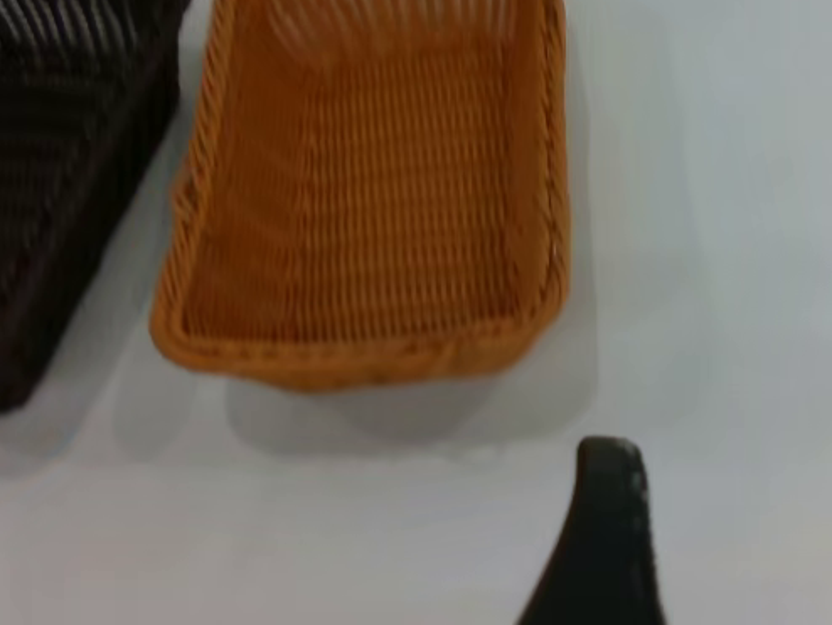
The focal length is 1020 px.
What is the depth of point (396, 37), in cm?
66.3
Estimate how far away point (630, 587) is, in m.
0.093
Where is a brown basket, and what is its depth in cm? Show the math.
Location: (371, 236)
Endpoints: (189, 147), (564, 143)
Span in the image = sqrt((564 - 189)**2 + (147 - 143)**2) = 375 px
Real span ~ 19.8 cm
Distance from the camera = focal length * real span / span in the image = 1020 * 19.8 / 375 = 53.9 cm
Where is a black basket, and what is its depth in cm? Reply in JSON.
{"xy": [76, 10], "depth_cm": 66.8}
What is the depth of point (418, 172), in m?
0.607
